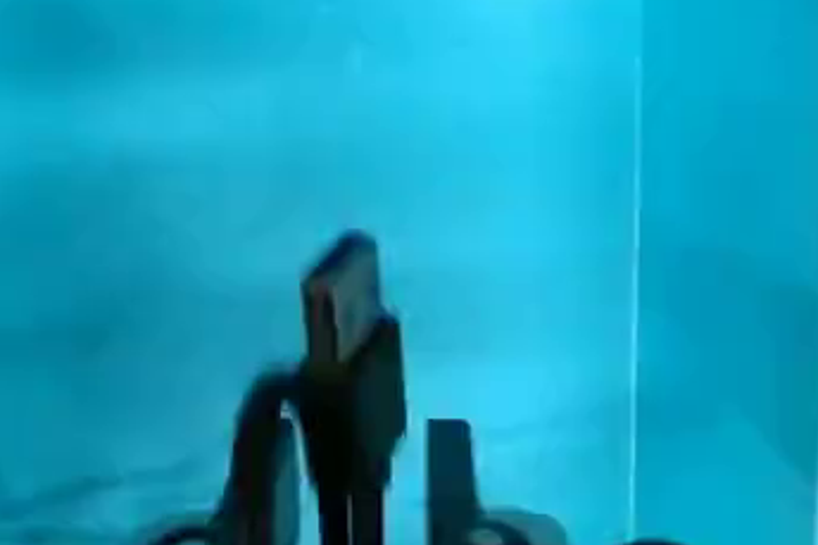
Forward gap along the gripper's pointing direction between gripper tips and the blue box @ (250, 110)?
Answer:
4.0in
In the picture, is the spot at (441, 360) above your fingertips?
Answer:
yes
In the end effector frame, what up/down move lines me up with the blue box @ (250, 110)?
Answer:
up 2.0in
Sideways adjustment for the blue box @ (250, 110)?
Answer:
left 1.5in
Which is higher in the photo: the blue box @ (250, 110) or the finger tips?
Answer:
the blue box @ (250, 110)
